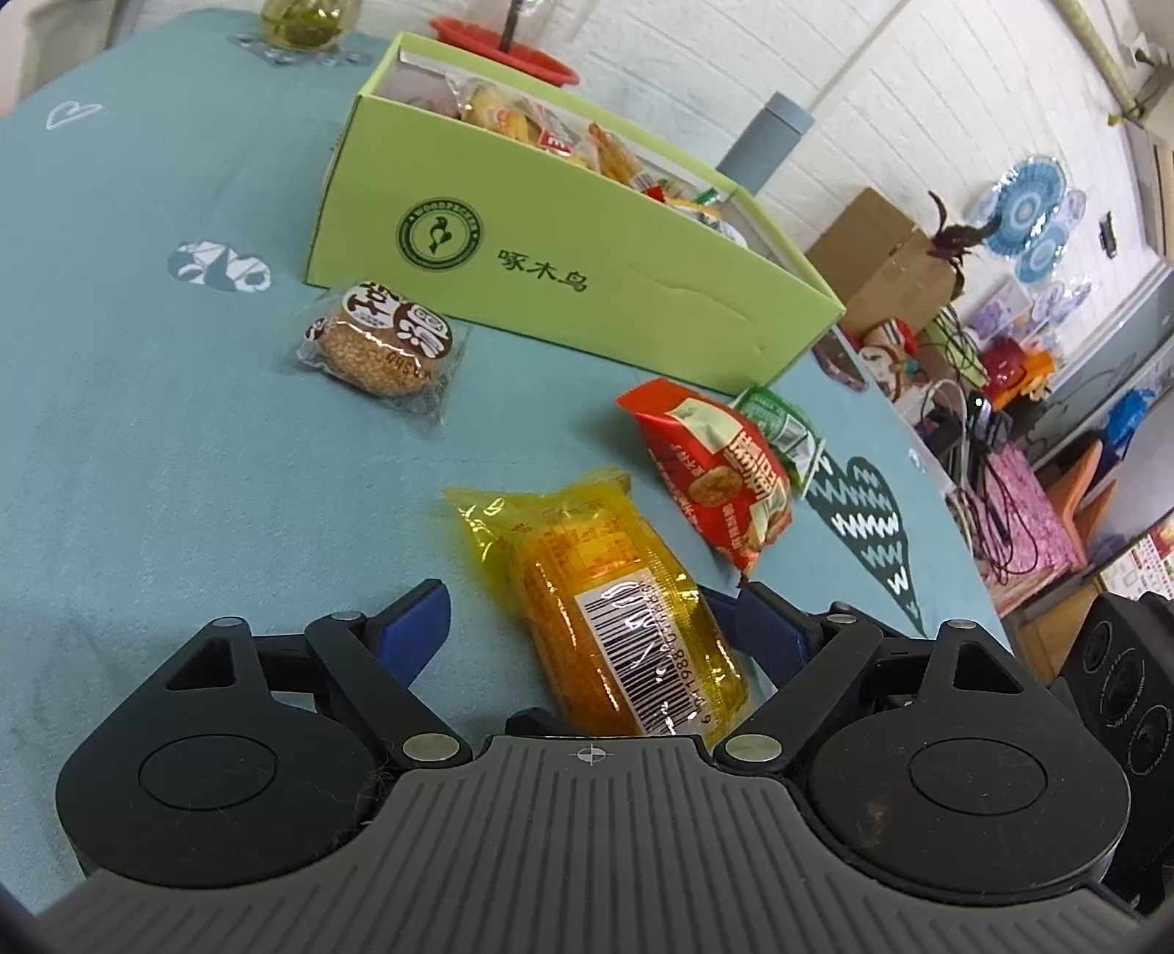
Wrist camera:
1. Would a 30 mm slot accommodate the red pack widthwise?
Nope.
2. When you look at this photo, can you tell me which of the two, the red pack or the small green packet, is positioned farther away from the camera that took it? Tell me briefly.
The small green packet is the more distant one.
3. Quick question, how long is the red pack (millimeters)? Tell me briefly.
It comes to about 90 mm.
